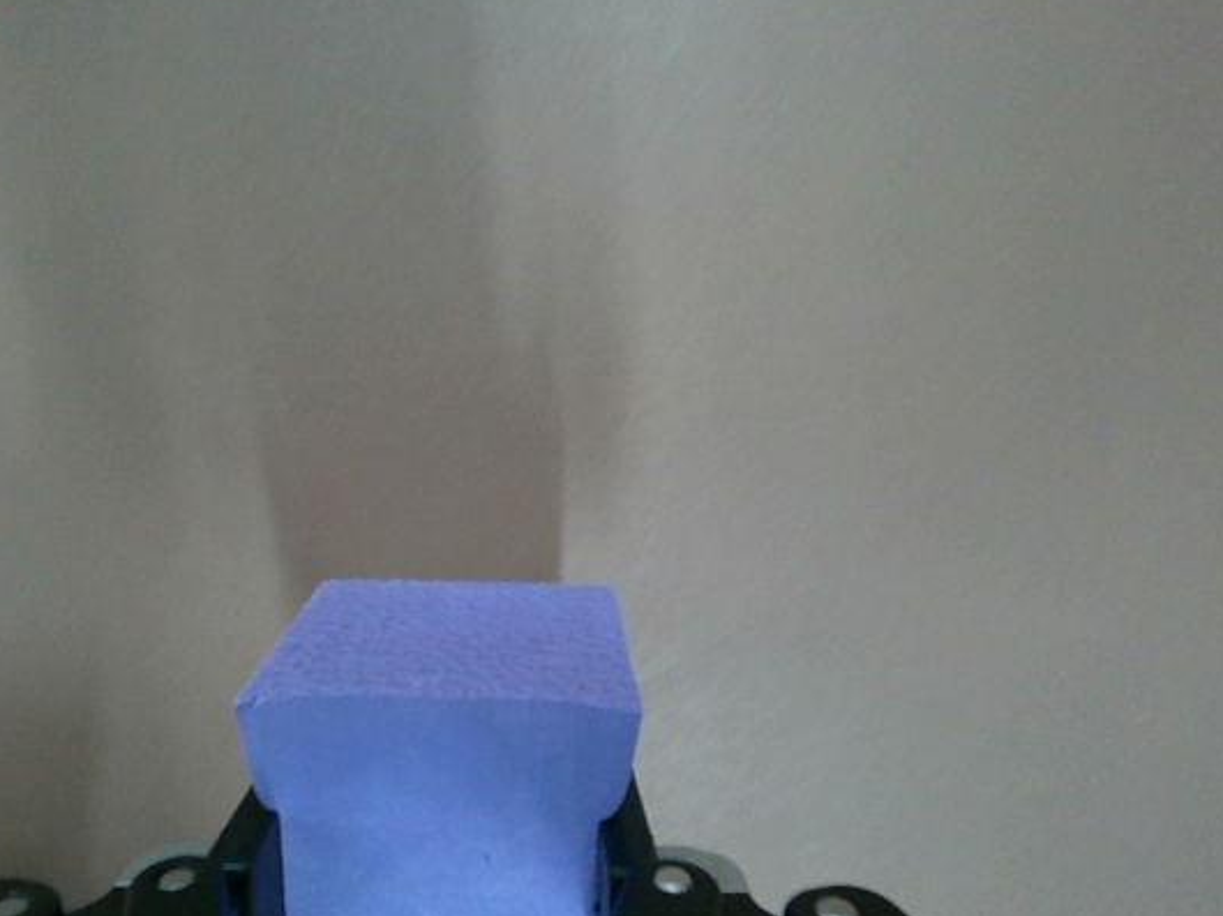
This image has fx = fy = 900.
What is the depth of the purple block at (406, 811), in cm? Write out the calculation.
Real span ≈ 5.1 cm
Opposite edges: (275, 811), (612, 811)
Apparent span = 612 - 275 = 337 px
Distance = focal length × real span / apparent span = 900 × 5.1 / 337 = 13.6 cm
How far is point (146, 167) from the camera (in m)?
0.212
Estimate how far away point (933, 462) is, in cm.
22.2
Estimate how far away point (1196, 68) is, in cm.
20.6
